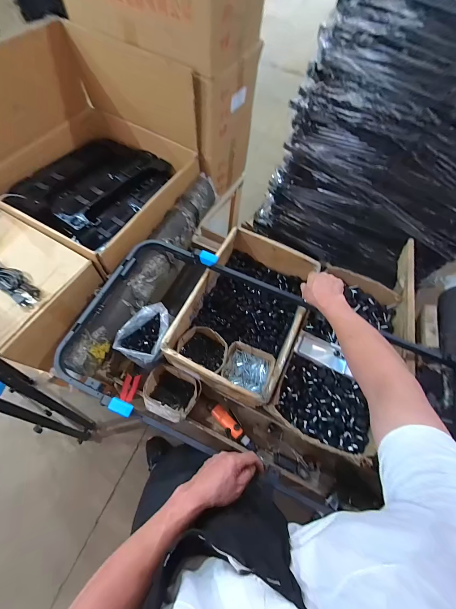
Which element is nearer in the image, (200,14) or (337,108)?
(200,14)

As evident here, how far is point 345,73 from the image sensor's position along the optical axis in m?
1.039

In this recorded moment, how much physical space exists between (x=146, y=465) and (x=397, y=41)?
2058 mm

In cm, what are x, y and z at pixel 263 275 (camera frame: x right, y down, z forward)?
(14.3, -11.8, 104.0)

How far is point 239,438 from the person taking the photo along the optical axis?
2.679ft

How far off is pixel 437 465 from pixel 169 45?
1.122m

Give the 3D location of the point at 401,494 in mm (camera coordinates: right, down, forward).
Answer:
(193, 212, 288)

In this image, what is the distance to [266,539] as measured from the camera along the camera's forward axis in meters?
0.337

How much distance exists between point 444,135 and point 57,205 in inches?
58.97

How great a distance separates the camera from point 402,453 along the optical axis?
1.011ft

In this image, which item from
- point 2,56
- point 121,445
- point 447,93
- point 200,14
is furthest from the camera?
point 121,445

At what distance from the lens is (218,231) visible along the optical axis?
5.110 ft

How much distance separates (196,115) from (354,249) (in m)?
1.181

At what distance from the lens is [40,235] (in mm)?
820

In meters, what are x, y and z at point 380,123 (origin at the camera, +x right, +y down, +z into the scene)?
(0.644, -0.765, 1.093)

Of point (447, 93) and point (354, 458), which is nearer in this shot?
point (354, 458)

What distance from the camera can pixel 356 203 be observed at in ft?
4.691

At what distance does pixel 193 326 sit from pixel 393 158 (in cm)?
114.5

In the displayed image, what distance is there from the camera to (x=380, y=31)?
916mm

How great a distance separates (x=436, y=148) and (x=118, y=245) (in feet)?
4.243

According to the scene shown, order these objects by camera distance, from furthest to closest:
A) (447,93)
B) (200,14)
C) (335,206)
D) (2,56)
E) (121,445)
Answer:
(335,206) > (121,445) > (447,93) > (2,56) > (200,14)

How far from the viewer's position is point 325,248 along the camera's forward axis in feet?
5.735

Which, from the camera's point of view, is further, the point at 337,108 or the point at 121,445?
the point at 121,445
